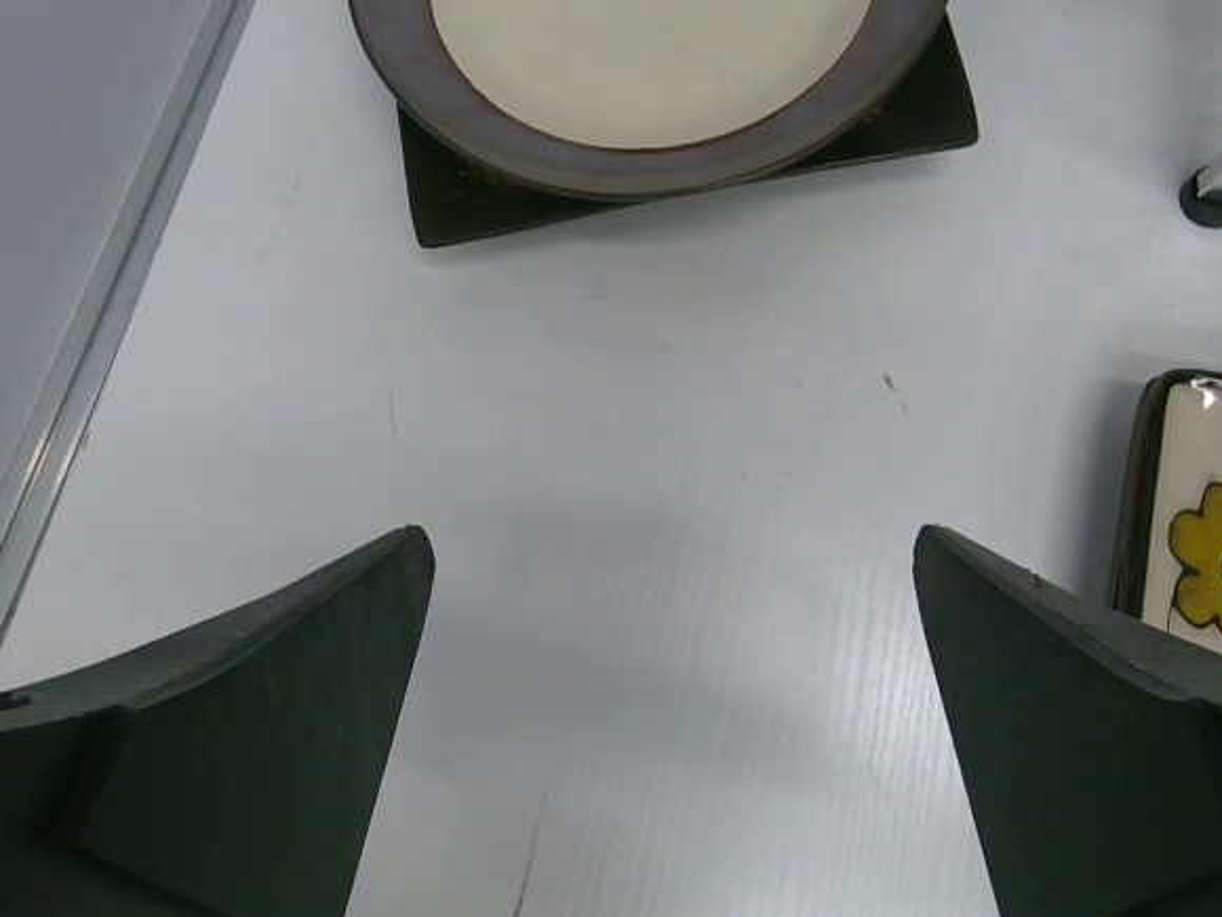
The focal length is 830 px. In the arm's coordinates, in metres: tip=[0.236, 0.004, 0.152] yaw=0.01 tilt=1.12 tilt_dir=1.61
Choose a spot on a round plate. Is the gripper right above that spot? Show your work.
Round plate: pixel (656, 28)
Where the gripper would land: (705, 594)
Error right in the image ≈ -0.015 m
Error up in the image ≈ 0.206 m
Image right, in the arm's axes = (cos(yaw), sin(yaw)) = (cos(0.01), sin(0.01)) = (1.000, 0.010)
Image up, in the arm's axes = (-sin(yaw), cos(yaw)) = (-0.010, 1.000)
Move = error right × image right + error up × image up = -0.015 × (1.000, 0.010) + 0.206 × (-0.010, 1.000) = (-0.017, 0.206) m
Goal = tip + move = (0.236, 0.004) + (-0.017, 0.206) = (0.219, 0.210) m
Distance to move = √((-0.017)² + 0.206²) = 0.207 m
Lined up (within 0.02 m)? 0.207 ≥ 0.02, so no
